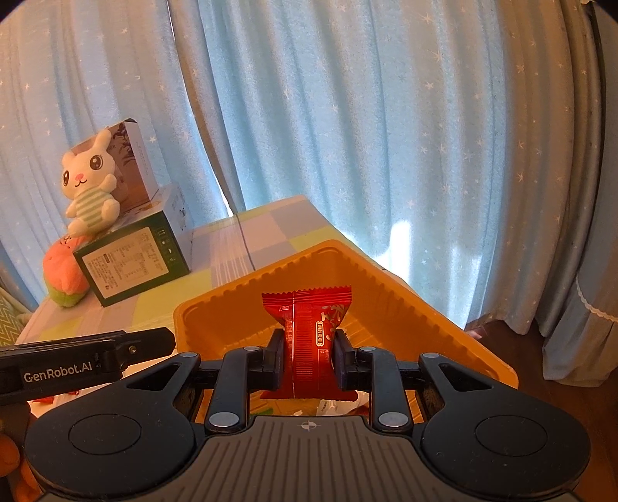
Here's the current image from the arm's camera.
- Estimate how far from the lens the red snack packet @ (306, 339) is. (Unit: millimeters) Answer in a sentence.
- The red snack packet @ (306, 339) appears at a camera distance of 129 mm.
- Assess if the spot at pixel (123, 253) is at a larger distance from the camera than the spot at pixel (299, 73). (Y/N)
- N
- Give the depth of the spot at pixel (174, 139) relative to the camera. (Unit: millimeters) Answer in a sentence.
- In this image, the depth of the spot at pixel (174, 139) is roughly 590 mm.
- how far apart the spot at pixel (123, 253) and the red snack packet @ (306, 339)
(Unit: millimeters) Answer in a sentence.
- The distance from the spot at pixel (123, 253) to the red snack packet @ (306, 339) is 441 mm.
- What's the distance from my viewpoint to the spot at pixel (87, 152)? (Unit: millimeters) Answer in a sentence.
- The picture puts the spot at pixel (87, 152) at a depth of 385 mm.
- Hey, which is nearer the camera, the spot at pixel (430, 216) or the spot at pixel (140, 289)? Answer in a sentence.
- Looking at the spot at pixel (430, 216) and the spot at pixel (140, 289), the camera sits closer to the spot at pixel (140, 289).
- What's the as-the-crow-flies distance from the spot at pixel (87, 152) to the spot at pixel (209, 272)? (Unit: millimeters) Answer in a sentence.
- The segment joining the spot at pixel (87, 152) and the spot at pixel (209, 272) has a length of 333 mm.
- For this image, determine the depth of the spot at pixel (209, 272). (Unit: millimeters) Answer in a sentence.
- The spot at pixel (209, 272) has a depth from the camera of 479 mm.
